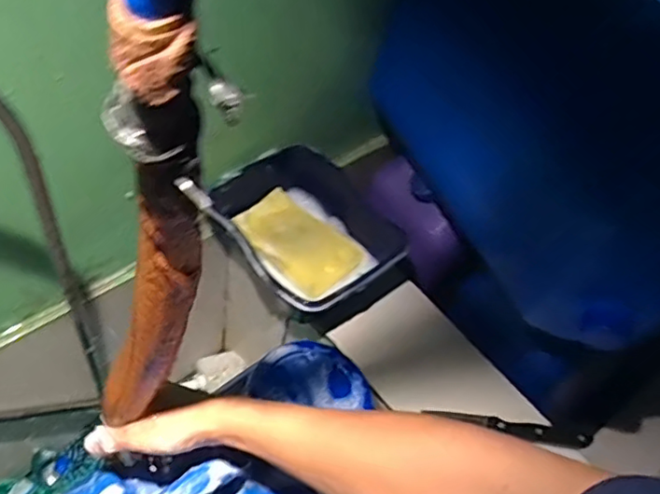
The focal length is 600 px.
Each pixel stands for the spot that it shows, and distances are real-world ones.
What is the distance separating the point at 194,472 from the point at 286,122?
1.625 ft

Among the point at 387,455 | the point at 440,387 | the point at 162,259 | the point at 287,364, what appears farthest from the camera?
the point at 440,387

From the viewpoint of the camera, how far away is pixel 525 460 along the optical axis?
1.177 ft

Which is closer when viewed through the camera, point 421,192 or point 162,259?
point 162,259

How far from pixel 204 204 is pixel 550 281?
47.0 cm

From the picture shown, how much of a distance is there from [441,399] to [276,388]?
235mm

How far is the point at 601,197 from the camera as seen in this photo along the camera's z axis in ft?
2.38

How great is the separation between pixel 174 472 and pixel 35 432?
0.39m

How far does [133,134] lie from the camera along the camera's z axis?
0.767 ft

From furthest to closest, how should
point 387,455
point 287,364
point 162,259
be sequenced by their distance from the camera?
point 287,364 > point 387,455 > point 162,259

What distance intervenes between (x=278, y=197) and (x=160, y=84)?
0.54 metres

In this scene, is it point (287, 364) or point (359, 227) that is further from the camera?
point (359, 227)

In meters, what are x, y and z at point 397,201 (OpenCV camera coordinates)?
(0.081, -0.054, 0.791)

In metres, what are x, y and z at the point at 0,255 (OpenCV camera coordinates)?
(-0.324, 0.008, 0.552)

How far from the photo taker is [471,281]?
78.5 cm

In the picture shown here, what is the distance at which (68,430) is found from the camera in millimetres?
838

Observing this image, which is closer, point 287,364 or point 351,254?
point 287,364

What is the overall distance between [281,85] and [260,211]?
172mm

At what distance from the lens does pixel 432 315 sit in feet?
2.40

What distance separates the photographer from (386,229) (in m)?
0.70

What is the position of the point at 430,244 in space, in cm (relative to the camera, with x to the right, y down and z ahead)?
(12.4, 0.0, 79.4)

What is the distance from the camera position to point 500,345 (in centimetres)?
79.2

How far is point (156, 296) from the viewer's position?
32.8cm
